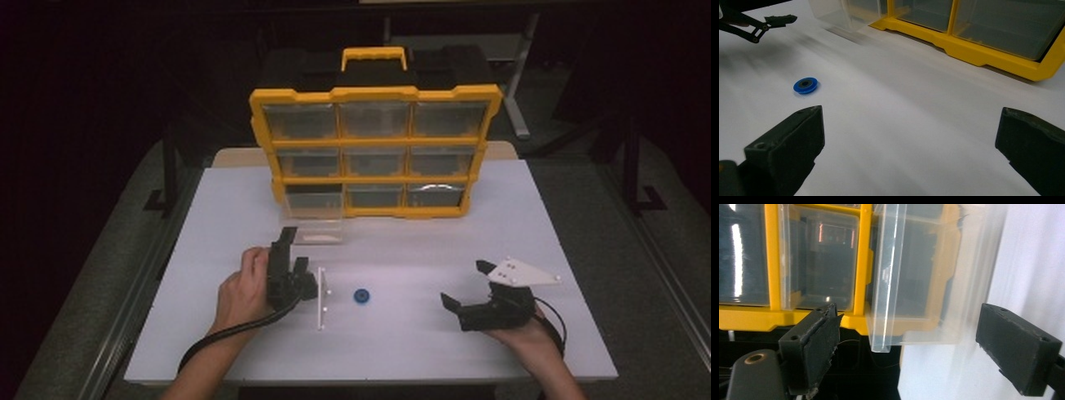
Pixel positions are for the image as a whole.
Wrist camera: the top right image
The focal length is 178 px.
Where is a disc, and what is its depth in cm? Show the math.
Position in the image: (806, 85)
Edge pixels: (793, 89), (817, 83)
Size in pixels = √((817 - 793)² + (89 - 83)²) = 25 px
Actual size ≈ 2.9 cm
Depth = focal length · actual size / size in pixels = 178 · 2.9 / 25 = 20.6 cm
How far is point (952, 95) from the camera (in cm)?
20.8
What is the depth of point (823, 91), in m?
0.221
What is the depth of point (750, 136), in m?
0.177
